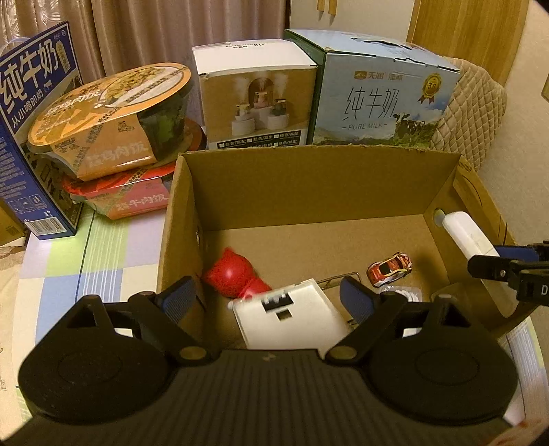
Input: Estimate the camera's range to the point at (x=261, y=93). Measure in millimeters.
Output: Roughly 259 mm.
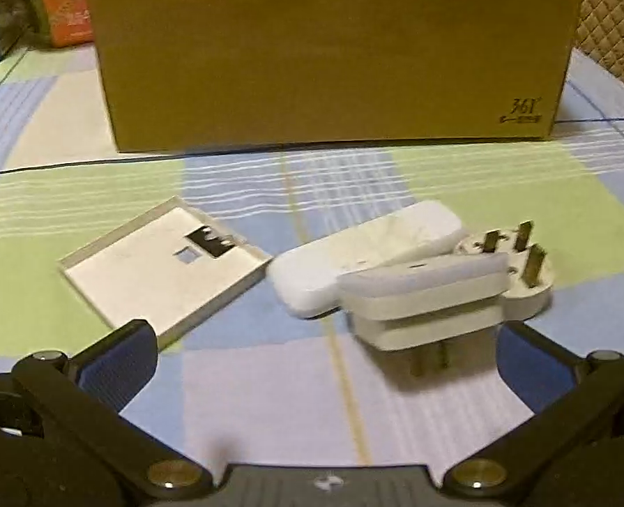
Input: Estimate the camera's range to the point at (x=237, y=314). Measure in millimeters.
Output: Roughly 255 mm.
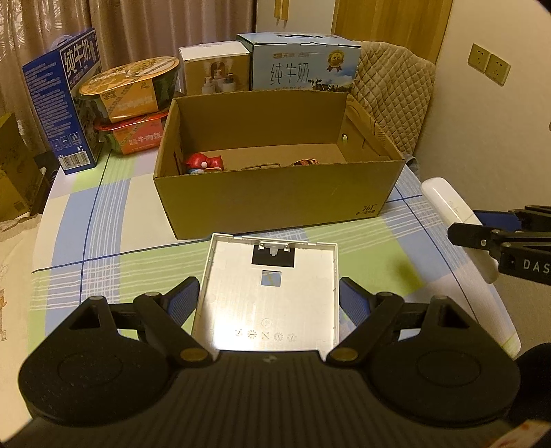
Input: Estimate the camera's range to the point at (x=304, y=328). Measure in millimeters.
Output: Roughly 140 mm.
